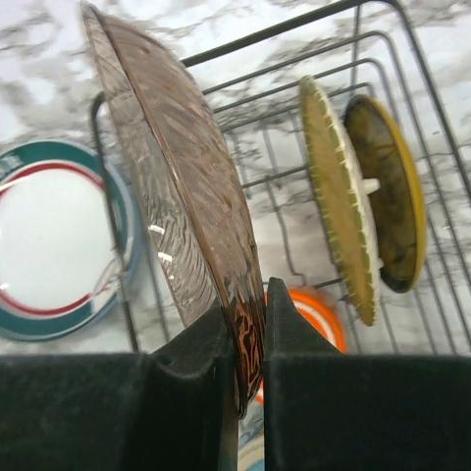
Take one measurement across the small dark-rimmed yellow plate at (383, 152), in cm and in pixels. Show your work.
Real size ≈ 12.6 cm
Opposite edges: (368, 96), (413, 283)
Size in the image = √((413 - 368)² + (283 - 96)²) = 192 px
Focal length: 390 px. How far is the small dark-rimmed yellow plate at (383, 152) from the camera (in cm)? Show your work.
Depth = focal length · real size / size in the image = 390 · 12.6 / 192 = 25.6 cm
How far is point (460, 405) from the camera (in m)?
0.031
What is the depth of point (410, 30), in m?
0.267
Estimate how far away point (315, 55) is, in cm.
39.2
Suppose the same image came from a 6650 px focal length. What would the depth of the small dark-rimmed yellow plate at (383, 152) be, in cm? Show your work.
Depth = focal length · real size / size in the image = 6650 · 12.6 / 192 = 436.4 cm
